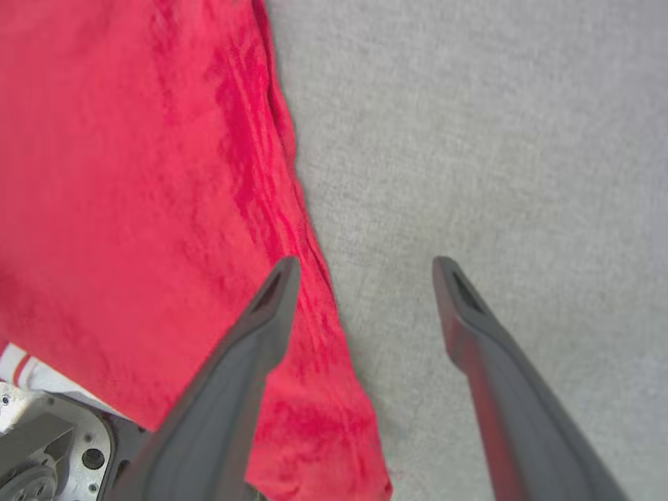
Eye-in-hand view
(1) Estimate the distance that separates the spot at (348, 78) and the spot at (634, 244). (Unit: mm) Tell me briefly.
Solution: About 171 millimetres.
(2) How far is the spot at (634, 244) from me, looking through this camera? (Unit: mm) Tell me briefly.
Solution: Looks like 163 millimetres.
(3) Work out how far the spot at (593, 328) is from the camera's viewpoint. (Unit: mm) Tell me briefly.
Solution: About 168 millimetres.
(4) Estimate the camera's range to the spot at (42, 163). (Unit: mm) Tell me briefly.
Solution: Approximately 183 millimetres.
